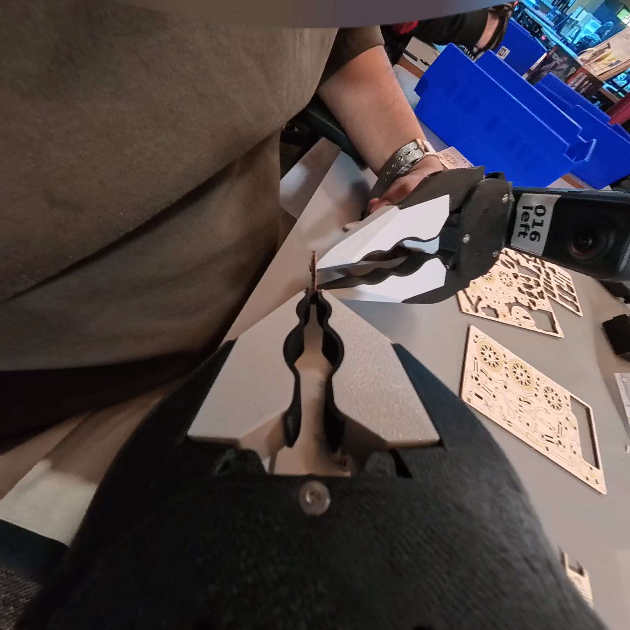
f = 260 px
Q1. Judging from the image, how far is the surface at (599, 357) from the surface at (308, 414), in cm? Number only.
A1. 42.0

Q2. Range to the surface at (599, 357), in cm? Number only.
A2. 35.1

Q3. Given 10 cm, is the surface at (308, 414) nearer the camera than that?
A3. no

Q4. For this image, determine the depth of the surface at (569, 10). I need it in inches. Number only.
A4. 152.6

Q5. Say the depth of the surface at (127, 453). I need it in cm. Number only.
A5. 6.0

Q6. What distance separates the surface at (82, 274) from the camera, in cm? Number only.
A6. 12.3

